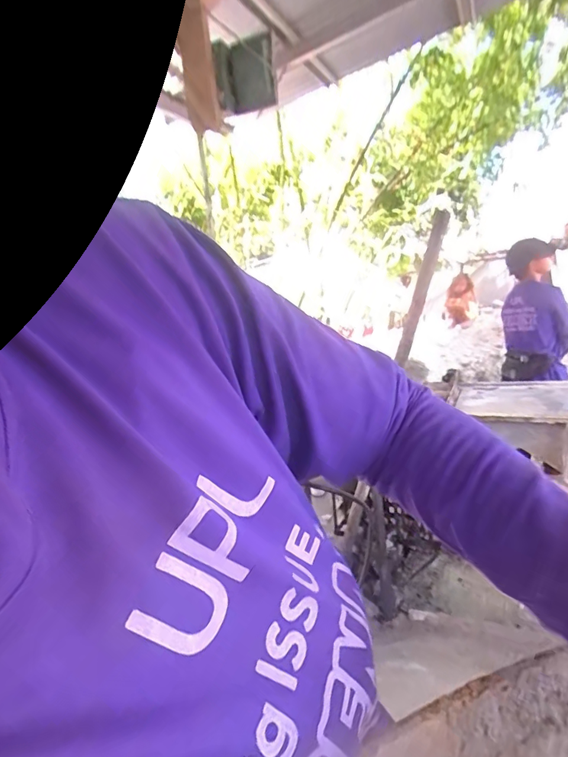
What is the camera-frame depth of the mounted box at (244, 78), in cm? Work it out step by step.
Opposite edges: (242, 39), (252, 112)
Real size across the view: about 20.3 cm
Size in pixels = sqrt((252 - 242)^2 + (112 - 39)^2) = 74 px
Focal length: about 450 px
Distance = focal length * real size / size in pixels = 450 * 20.3 / 74 = 123.4 cm
